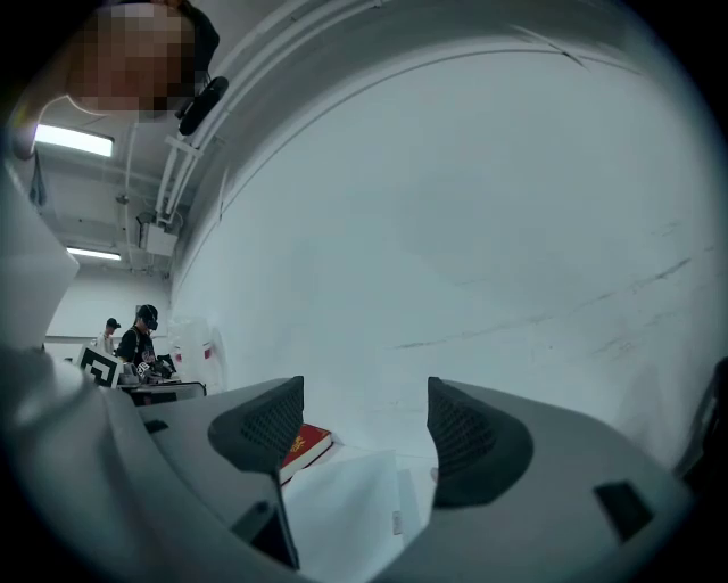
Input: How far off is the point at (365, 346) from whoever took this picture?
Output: 16.7 in
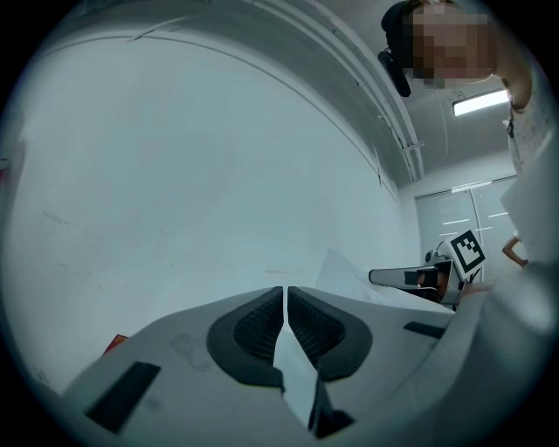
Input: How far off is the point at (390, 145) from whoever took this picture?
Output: 71.3 in
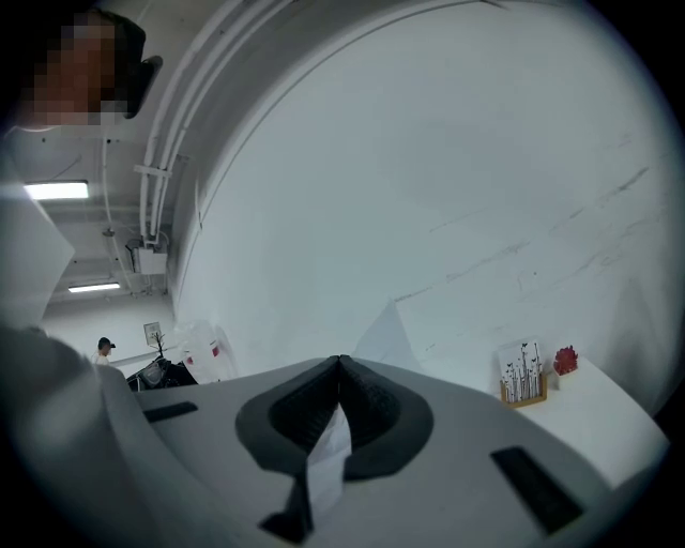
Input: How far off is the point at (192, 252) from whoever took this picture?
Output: 53.1 in
